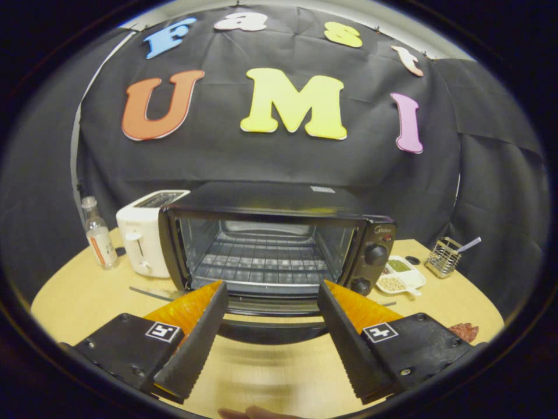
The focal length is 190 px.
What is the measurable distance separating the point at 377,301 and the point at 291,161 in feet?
1.628

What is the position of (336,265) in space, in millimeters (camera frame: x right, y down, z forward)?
(99, 110, 299)

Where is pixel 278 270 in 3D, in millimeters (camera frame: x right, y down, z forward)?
(-1, 133, 336)

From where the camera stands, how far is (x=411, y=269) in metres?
0.370

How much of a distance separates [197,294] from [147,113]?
2.234ft

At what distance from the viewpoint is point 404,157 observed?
59.0cm

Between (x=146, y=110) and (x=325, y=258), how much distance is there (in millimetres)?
758

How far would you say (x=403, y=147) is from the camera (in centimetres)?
57.4

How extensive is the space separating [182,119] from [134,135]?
19.6cm

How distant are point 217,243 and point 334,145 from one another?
486 mm

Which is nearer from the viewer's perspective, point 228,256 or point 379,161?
point 228,256

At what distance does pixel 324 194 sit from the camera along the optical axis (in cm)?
35.3

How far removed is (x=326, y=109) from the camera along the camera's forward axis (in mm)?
530

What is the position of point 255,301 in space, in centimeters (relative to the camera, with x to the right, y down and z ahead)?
(-3.9, 17.7, 27.6)

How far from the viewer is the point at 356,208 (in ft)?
0.909

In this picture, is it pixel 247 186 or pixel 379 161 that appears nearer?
pixel 247 186

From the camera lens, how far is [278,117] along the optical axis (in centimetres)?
52.4

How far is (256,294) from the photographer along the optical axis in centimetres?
28.1

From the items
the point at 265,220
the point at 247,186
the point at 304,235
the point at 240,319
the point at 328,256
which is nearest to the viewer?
the point at 265,220

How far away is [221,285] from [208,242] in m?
0.251

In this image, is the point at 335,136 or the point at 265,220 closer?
the point at 265,220

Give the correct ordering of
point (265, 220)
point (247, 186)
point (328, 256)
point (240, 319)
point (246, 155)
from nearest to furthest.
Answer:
point (265, 220)
point (240, 319)
point (328, 256)
point (247, 186)
point (246, 155)

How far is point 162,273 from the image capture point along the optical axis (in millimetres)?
308
